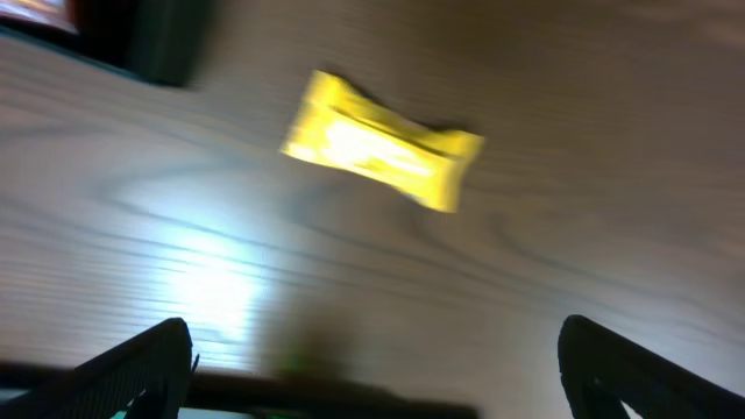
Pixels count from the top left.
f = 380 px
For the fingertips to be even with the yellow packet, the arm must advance 0.195 m.
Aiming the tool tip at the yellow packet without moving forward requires 0.014 m to the left and 0.006 m up.
